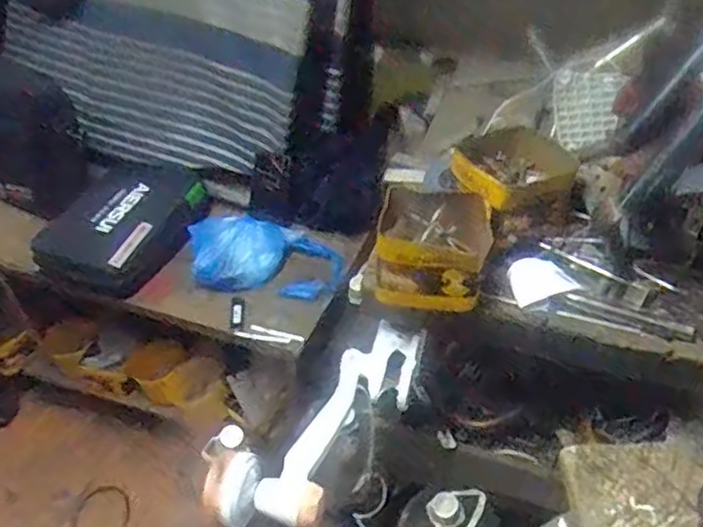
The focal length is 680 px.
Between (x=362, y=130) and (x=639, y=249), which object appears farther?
(x=362, y=130)

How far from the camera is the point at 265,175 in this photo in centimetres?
139.6

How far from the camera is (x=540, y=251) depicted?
0.829 metres

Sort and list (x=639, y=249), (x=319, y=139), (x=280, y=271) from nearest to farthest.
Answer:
1. (x=639, y=249)
2. (x=280, y=271)
3. (x=319, y=139)

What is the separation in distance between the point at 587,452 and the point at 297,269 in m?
0.893

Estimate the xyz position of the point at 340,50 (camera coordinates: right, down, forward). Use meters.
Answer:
(-0.022, -0.432, 1.377)

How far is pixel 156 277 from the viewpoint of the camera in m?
1.284

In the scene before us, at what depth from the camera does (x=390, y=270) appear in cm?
74.5

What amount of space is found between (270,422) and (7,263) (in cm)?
60.7

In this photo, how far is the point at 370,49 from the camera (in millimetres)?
1469

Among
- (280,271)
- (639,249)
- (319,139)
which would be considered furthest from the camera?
(319,139)

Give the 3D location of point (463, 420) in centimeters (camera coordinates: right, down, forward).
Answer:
(17.8, 24.9, 107.8)

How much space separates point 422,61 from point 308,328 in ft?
2.382

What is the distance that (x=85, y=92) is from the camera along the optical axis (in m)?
1.448

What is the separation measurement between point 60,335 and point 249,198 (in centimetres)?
49.5

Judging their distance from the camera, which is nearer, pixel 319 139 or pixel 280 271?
pixel 280 271

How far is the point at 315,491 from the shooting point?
28.96 inches

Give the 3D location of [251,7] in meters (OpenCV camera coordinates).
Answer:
(-0.225, -0.573, 1.519)

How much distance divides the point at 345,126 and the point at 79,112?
0.572 metres

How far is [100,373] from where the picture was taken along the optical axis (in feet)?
4.646

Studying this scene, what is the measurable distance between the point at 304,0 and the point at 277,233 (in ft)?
1.398

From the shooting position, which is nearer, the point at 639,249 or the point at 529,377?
the point at 639,249

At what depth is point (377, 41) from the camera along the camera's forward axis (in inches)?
58.75
